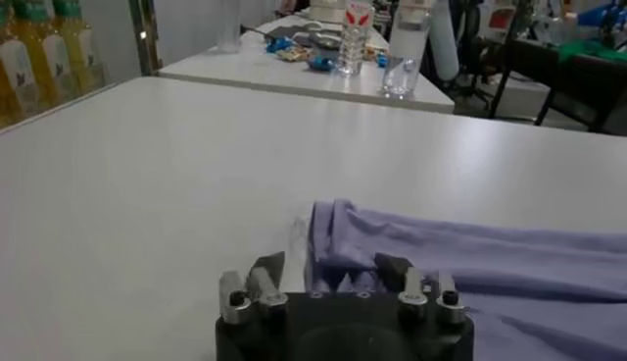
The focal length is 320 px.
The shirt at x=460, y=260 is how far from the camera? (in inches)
10.5 inches
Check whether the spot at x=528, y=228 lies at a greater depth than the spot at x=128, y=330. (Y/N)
Y
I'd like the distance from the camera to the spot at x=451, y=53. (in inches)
80.1 inches
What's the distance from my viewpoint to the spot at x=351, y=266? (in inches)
9.8 inches
